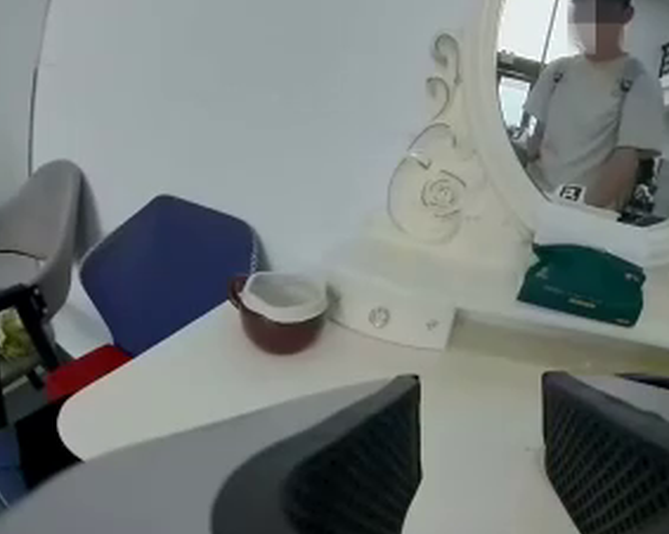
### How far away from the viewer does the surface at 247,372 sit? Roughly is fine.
41 centimetres

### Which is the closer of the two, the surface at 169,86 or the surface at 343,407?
the surface at 343,407

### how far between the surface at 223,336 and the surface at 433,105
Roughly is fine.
40 centimetres

